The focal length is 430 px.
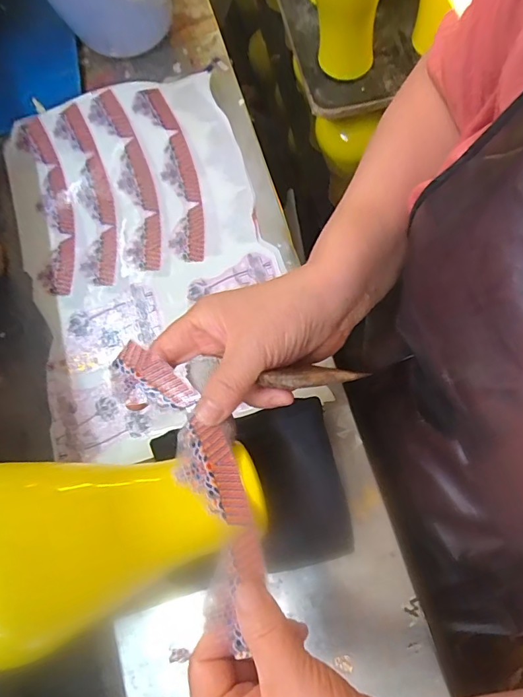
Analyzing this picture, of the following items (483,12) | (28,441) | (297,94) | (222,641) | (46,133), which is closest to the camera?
(222,641)

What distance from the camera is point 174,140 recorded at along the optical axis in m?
0.510

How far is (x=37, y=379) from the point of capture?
0.440m

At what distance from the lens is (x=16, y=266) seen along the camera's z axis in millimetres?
484

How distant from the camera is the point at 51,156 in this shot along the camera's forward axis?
53.8cm

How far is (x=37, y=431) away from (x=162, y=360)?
0.203m

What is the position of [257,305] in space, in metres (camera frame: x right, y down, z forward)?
(0.001, -0.022, 0.279)

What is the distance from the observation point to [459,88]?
0.973 ft

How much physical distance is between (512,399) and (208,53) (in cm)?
53.9

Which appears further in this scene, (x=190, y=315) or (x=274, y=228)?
(x=274, y=228)

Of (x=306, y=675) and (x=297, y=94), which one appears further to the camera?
(x=297, y=94)

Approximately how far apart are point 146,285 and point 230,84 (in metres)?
0.259

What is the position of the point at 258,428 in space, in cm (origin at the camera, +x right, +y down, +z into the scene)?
(0.1, 7.2, 35.6)

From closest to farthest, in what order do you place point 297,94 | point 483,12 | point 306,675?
1. point 306,675
2. point 483,12
3. point 297,94

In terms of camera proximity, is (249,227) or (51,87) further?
(51,87)

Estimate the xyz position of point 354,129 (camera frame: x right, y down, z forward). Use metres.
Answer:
(0.151, -0.314, 0.685)

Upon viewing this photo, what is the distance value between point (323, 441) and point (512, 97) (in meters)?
0.261

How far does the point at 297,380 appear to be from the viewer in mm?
250

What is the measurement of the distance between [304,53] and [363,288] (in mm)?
495

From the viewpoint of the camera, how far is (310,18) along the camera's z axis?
702mm

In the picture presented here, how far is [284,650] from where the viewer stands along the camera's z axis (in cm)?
19.3

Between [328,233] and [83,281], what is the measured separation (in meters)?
0.267

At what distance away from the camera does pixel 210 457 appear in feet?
0.853
